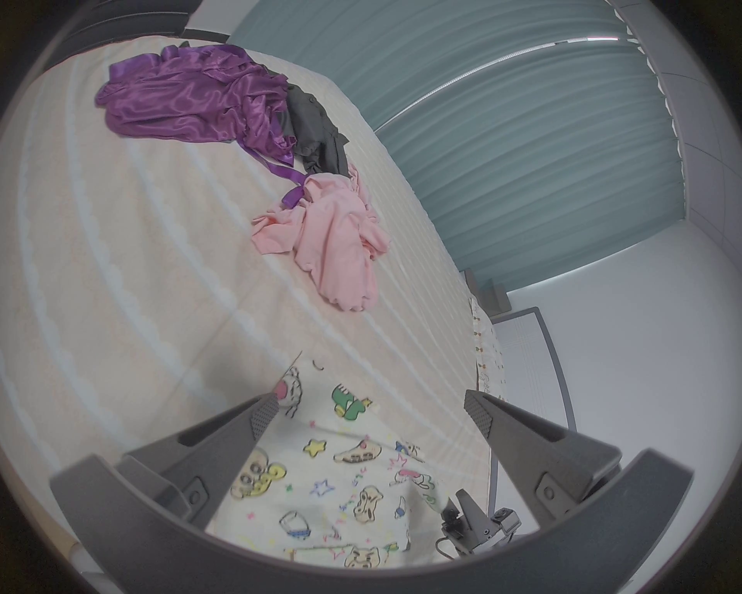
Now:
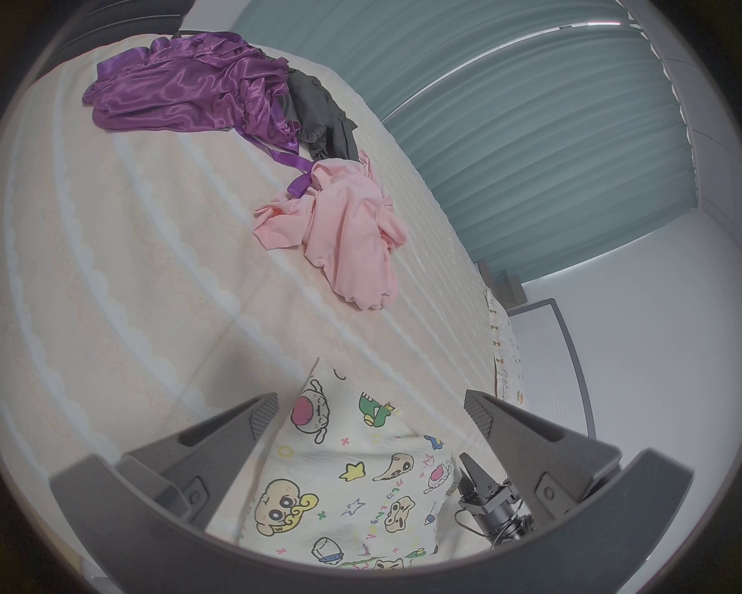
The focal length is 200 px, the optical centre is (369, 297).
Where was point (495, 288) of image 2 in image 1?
[480, 296]
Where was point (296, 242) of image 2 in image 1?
[288, 248]
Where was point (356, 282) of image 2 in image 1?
[339, 285]
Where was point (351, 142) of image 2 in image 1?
[342, 157]
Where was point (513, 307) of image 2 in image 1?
[497, 315]
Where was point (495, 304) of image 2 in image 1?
[479, 311]
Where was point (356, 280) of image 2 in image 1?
[339, 284]
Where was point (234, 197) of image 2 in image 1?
[234, 206]
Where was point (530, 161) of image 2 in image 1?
[518, 174]
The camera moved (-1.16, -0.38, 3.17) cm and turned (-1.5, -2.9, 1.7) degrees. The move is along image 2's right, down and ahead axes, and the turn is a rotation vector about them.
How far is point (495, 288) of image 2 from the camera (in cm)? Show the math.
Same point in image 1: (480, 296)
Lens distortion: too large to triangulate
Depth by eye ≈ 154.7 cm
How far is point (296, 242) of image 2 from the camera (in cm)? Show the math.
Same point in image 1: (288, 248)
Lens distortion: small
With the camera's turn undone = (288, 248) rotated by (1.5, 2.9, -1.7) degrees = (298, 246)
Disparity in y = 246 - 242 = 4 px, too small to triangulate
Depth by eye ≈ 21.5 cm
